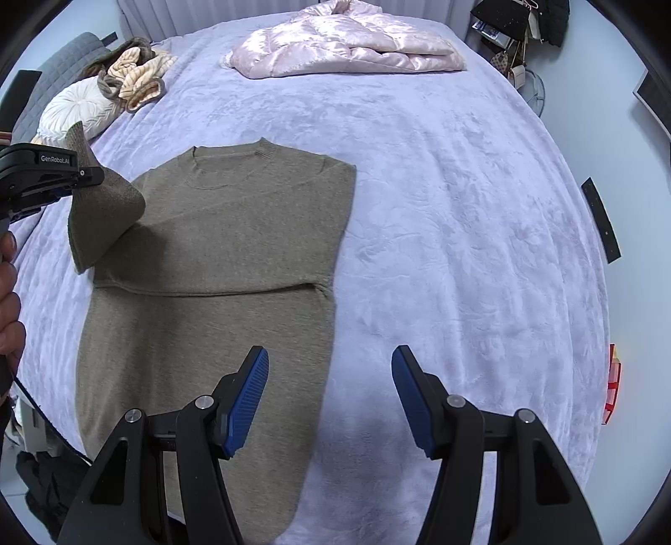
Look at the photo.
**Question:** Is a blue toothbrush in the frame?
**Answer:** Nope

**Question:** Locate the bedspread with one point.
**Answer:** (440,210)

